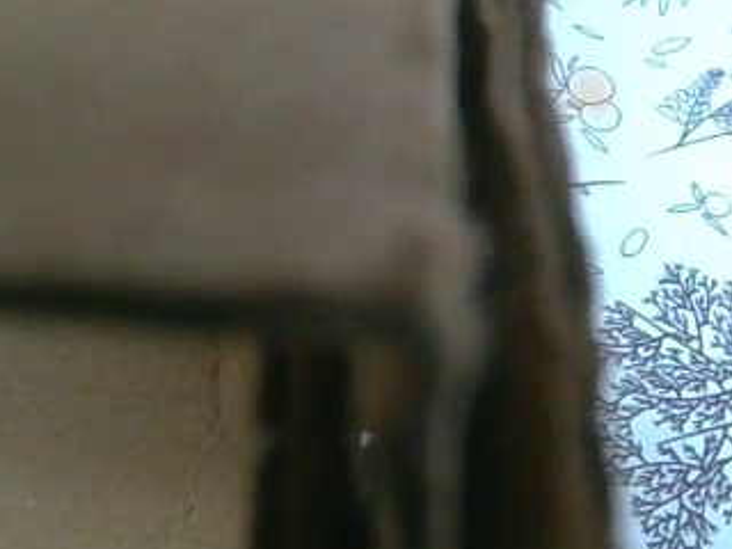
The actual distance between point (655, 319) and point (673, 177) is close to 3.2 cm.
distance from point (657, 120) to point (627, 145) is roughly 1.0 cm
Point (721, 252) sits 17.8 cm from the camera.
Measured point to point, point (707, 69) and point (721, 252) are 4.4 cm apart.
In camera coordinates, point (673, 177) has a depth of 18.5 cm.
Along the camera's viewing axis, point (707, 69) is 19.7 cm out.
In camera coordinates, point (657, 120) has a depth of 19.1 cm.
